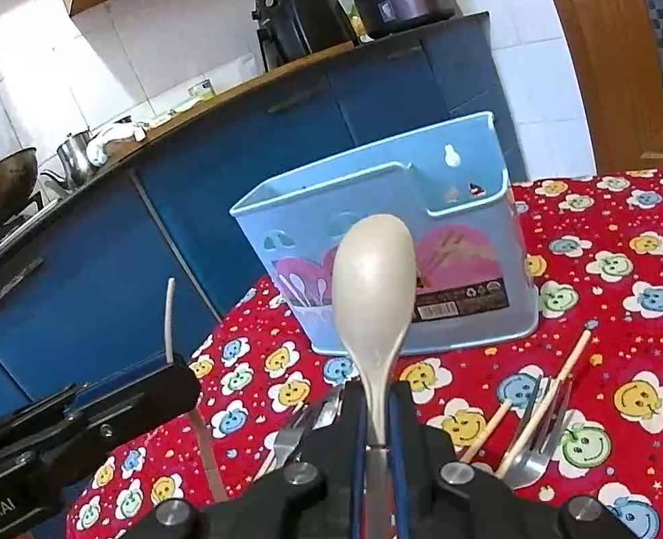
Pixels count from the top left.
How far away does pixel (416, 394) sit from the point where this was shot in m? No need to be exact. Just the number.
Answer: 0.26
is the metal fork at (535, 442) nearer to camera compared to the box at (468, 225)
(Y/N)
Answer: Y
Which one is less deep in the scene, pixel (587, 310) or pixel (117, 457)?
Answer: pixel (587, 310)
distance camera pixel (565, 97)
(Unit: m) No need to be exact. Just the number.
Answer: 1.19
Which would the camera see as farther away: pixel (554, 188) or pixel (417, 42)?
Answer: pixel (417, 42)
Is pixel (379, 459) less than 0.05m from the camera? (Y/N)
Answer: N
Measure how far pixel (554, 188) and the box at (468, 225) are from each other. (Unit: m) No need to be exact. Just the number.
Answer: 0.27
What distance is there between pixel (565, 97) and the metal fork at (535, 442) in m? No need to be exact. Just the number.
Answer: 1.41
